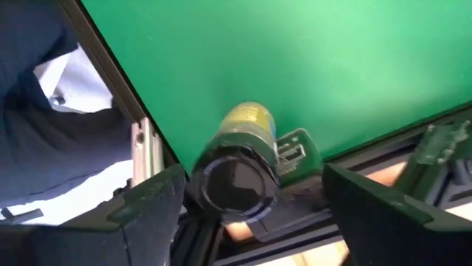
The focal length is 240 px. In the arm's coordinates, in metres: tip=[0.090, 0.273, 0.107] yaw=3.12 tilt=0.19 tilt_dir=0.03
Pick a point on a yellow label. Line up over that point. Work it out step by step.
Yellow label: pixel (252, 115)
Going straight down, the gripper lands at: (261, 162)
Gap right in the picture: about -0.012 m
Gap up in the picture: about 0.007 m
Picture right, in the arm's axes = (cos(yaw), sin(yaw)) = (cos(3.12), sin(3.12)) = (-1.000, 0.022)
Picture up, in the arm's axes = (-sin(yaw), cos(yaw)) = (-0.022, -1.000)
Move = gap right * picture right + gap up * picture up = -0.012 * (-1.000, 0.022) + 0.007 * (-0.022, -1.000) = (0.012, -0.007) m
Target = tip + move = (0.090, 0.273) + (0.012, -0.007) = (0.102, 0.266) m
Length of the move = sqrt(0.012^2 + (-0.007)^2) = 0.014 m
Lined up before the move (within 0.02 m)? 0.014 < 0.02, so yes
